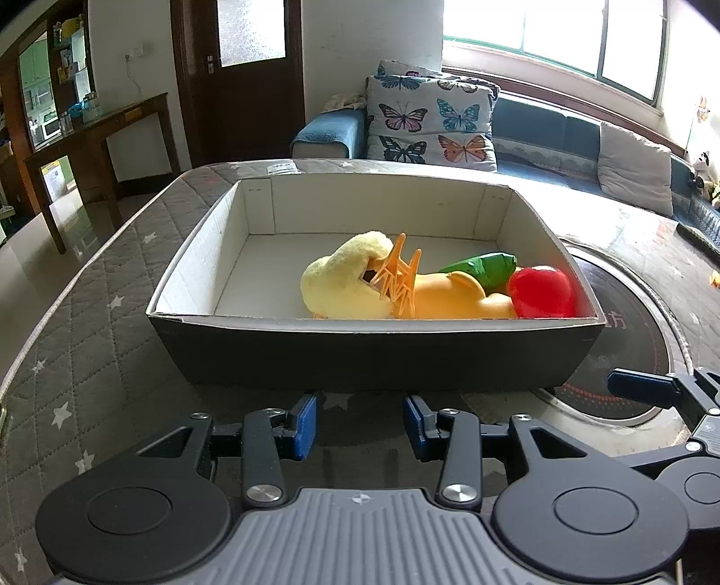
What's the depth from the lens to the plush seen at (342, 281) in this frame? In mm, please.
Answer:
203 millimeters, roughly.
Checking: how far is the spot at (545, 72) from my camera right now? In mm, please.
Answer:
Roughly 1676 millimeters from the viewpoint.
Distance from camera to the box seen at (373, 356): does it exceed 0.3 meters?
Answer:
No.
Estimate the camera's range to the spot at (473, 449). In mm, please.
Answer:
About 79 millimeters from the camera.
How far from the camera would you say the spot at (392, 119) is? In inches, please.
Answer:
The depth is 53.2 inches.
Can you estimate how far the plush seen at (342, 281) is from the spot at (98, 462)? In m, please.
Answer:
Looks like 0.216 meters.
